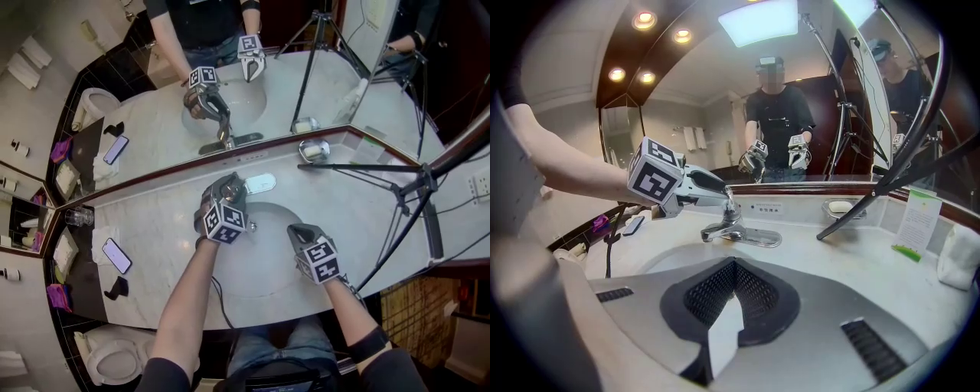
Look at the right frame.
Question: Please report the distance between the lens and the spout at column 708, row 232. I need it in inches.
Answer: Looks like 9.7 inches.

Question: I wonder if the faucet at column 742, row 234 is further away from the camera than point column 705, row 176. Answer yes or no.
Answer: yes

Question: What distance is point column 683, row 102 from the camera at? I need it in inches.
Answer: I'd say 54.7 inches.

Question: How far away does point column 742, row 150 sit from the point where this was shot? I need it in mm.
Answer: Close to 1870 millimetres.

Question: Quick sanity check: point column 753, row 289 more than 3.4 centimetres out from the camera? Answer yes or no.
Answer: yes

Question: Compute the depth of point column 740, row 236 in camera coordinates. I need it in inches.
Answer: Looks like 13.3 inches.

